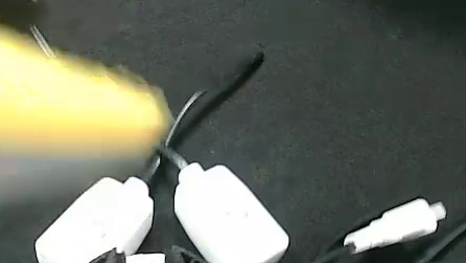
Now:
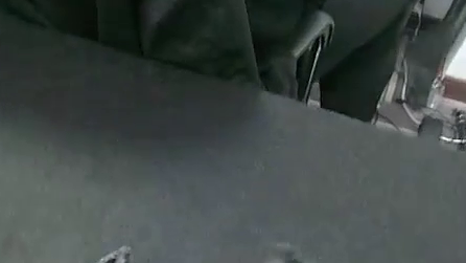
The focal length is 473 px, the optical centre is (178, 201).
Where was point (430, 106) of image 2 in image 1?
out of view
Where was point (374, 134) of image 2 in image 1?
out of view
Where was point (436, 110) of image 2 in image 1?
out of view
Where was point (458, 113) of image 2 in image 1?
out of view
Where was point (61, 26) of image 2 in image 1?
out of view
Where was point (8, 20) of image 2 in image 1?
out of view
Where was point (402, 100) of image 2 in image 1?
out of view
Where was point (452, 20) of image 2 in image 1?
out of view
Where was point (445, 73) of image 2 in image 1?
out of view
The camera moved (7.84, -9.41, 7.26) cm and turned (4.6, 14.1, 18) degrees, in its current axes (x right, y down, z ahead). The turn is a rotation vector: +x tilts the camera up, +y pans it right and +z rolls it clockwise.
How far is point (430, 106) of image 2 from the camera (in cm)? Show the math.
Same point in image 1: out of view, so can't triangulate
Estimated depth ≈ 133.2 cm
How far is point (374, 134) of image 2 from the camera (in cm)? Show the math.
Same point in image 1: out of view, so can't triangulate
Estimated depth ≈ 29.7 cm
